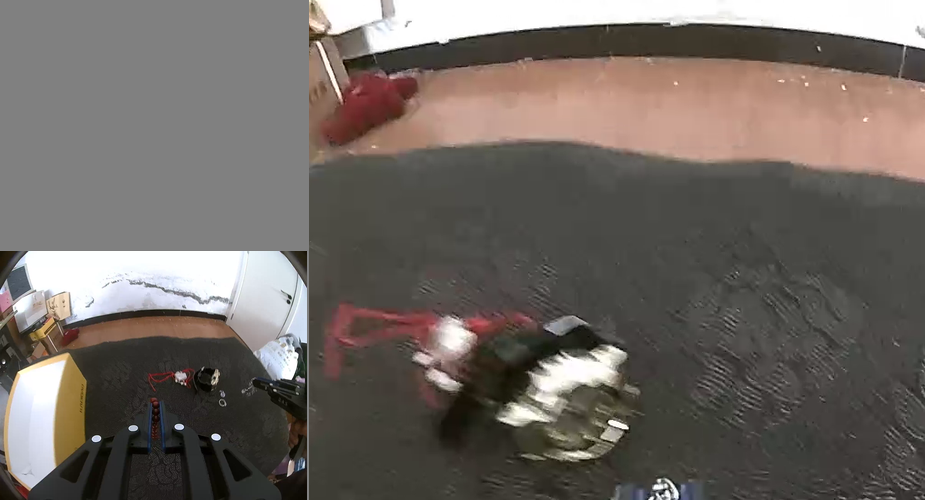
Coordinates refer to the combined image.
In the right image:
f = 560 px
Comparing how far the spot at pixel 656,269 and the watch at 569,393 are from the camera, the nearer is the watch at 569,393.
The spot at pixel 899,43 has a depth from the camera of 1274 mm.
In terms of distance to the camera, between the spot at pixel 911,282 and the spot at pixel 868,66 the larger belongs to the spot at pixel 868,66.
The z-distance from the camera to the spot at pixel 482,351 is 253 mm.
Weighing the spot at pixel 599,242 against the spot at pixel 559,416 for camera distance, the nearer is the spot at pixel 559,416.
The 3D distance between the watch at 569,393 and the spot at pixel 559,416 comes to 11 mm.
